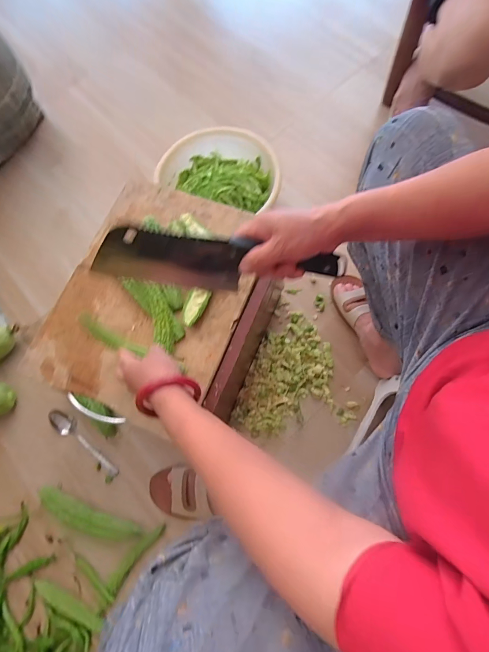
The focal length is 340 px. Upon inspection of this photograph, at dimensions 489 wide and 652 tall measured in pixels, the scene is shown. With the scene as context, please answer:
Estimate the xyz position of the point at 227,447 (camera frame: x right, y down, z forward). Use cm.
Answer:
(-1.6, 11.8, 33.3)

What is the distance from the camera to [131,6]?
43.48 inches

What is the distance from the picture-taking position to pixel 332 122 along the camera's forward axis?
945 millimetres

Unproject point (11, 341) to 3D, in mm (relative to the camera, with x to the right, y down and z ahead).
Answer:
(-523, 33, 770)

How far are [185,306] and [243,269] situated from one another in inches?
7.67

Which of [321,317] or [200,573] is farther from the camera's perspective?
[321,317]

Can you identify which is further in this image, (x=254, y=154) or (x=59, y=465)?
(x=254, y=154)

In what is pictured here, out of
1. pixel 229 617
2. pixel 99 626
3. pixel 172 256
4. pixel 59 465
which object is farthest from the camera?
pixel 59 465

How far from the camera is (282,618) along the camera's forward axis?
283 mm

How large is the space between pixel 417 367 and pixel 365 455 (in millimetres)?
124

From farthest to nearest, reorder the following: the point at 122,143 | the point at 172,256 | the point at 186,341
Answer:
1. the point at 122,143
2. the point at 186,341
3. the point at 172,256

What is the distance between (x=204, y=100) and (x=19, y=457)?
3.465ft

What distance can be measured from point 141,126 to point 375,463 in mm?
1030

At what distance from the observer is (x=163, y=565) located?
12.99 inches

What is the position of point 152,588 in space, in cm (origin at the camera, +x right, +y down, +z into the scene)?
(-8.0, 22.9, 30.1)

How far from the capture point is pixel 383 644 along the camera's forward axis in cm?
19.7

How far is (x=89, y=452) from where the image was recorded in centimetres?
71.5

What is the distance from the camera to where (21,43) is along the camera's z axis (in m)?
1.106

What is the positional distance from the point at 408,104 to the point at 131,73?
31.98 inches

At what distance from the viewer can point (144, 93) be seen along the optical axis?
3.295 ft

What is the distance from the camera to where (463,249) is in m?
0.397

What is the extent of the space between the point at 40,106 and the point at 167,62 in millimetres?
393

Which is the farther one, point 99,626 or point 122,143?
point 122,143
